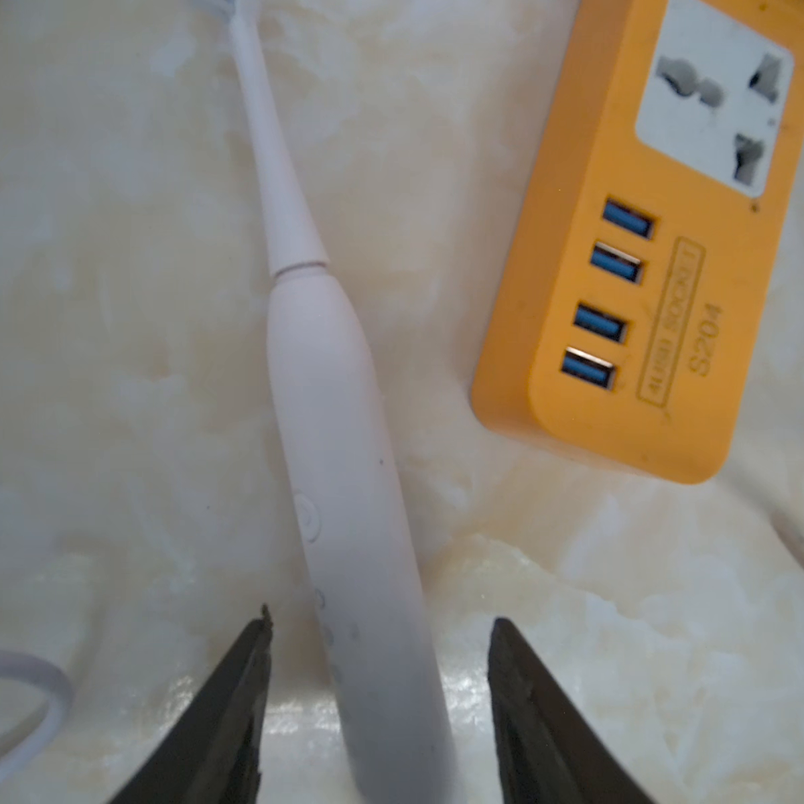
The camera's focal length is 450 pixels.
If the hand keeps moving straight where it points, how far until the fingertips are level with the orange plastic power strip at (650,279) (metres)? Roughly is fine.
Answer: 0.03 metres
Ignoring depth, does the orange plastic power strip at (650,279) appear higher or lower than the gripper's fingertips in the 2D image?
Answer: higher
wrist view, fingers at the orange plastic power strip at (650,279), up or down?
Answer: up
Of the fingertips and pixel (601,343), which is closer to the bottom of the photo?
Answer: the fingertips
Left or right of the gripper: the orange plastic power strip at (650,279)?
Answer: right
